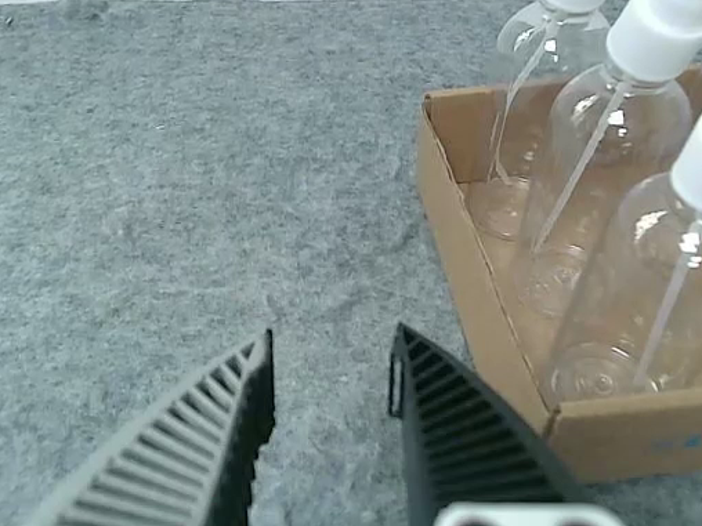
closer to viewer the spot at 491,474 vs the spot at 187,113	the spot at 491,474
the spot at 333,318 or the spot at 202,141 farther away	the spot at 202,141
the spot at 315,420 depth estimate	245 millimeters
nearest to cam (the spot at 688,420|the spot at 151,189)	the spot at 688,420
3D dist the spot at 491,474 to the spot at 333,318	188 millimeters
